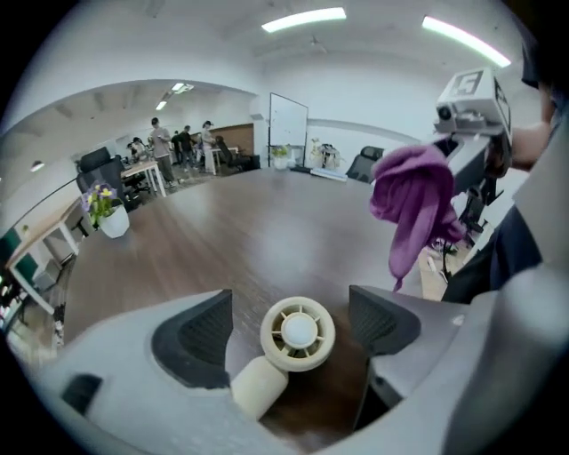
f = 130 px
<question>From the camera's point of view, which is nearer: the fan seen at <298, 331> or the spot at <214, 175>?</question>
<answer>fan seen at <298, 331></answer>
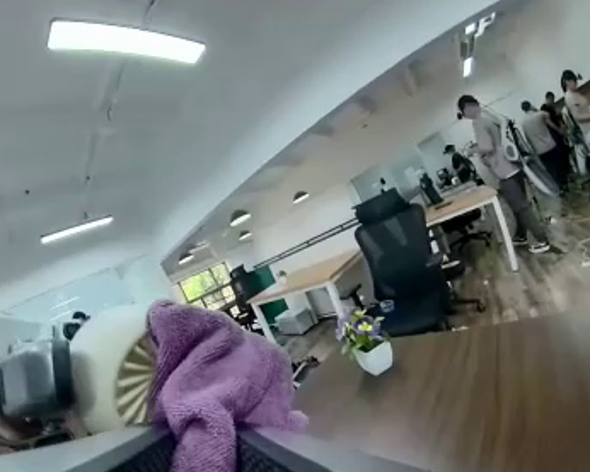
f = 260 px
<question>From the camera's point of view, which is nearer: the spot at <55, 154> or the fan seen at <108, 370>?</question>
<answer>fan seen at <108, 370></answer>
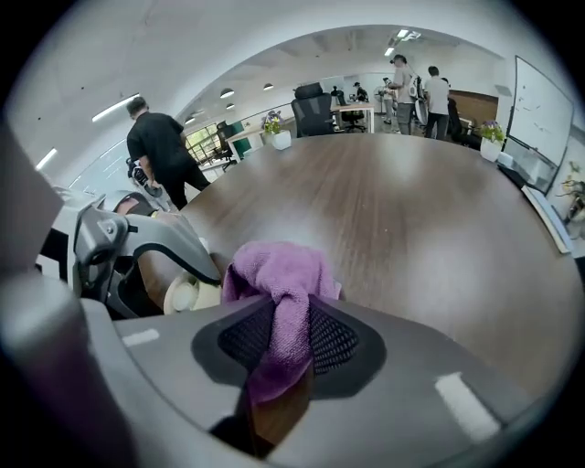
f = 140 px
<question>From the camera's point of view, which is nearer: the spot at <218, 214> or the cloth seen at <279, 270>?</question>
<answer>cloth seen at <279, 270></answer>
